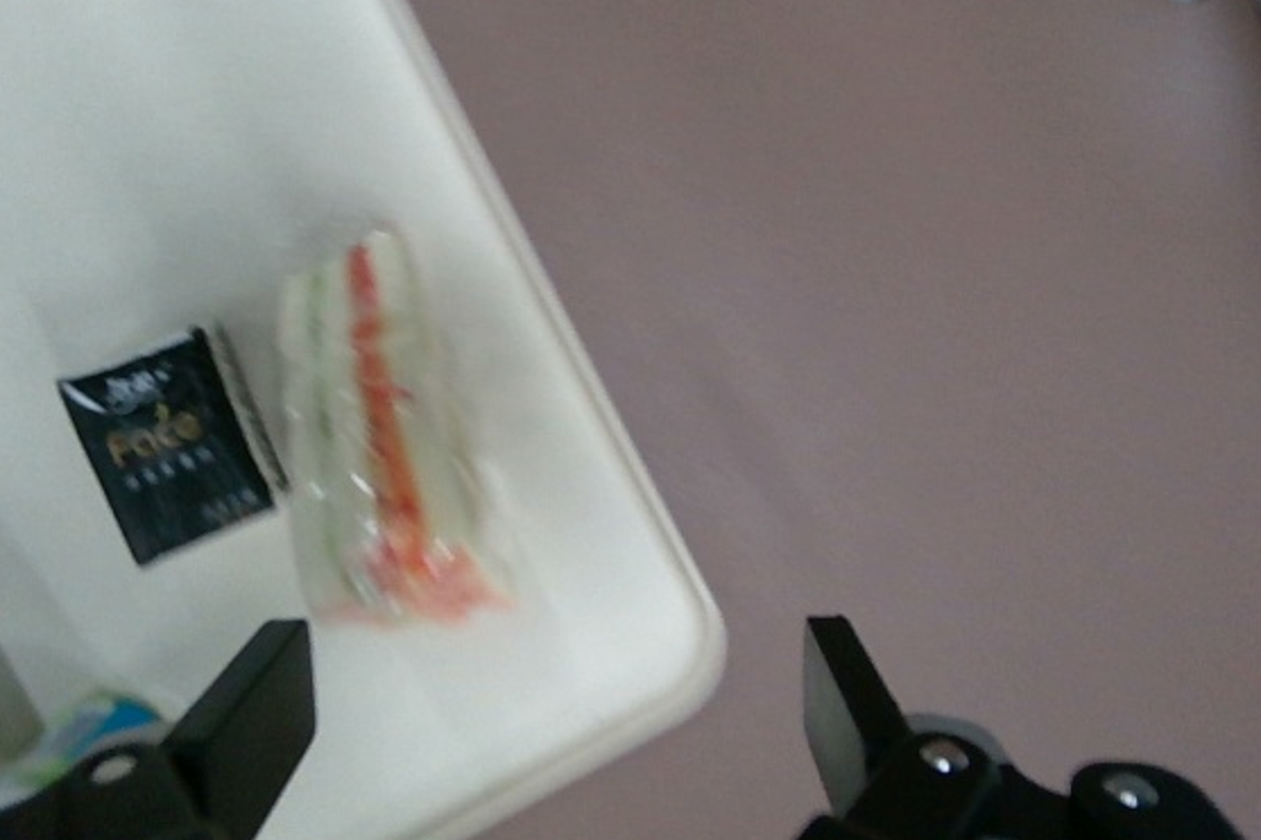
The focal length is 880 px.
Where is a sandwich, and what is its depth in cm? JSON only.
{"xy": [376, 442], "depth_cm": 29.6}
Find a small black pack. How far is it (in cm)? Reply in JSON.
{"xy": [173, 442], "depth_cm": 30.7}
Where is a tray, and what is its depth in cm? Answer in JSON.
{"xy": [93, 125], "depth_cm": 32.9}
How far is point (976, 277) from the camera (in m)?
0.363
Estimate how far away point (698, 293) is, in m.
0.352
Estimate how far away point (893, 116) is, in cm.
35.8
